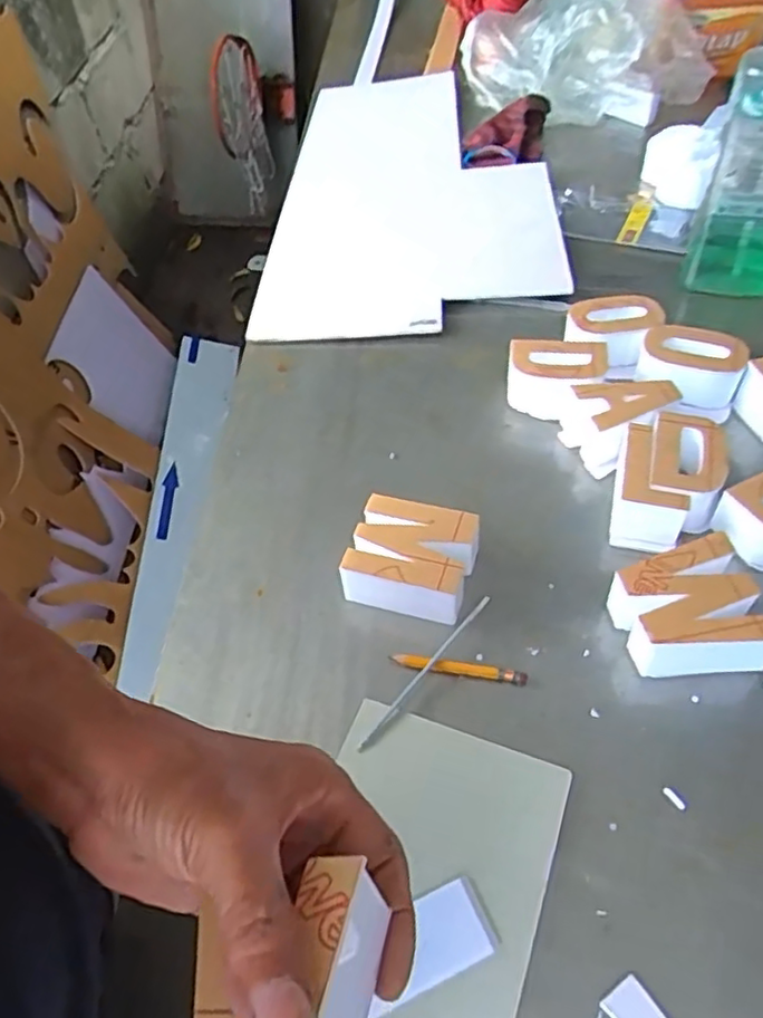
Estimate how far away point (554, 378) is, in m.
0.61
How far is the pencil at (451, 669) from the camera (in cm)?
47.6
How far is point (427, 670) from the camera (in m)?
0.47
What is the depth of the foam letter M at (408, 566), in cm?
51.2
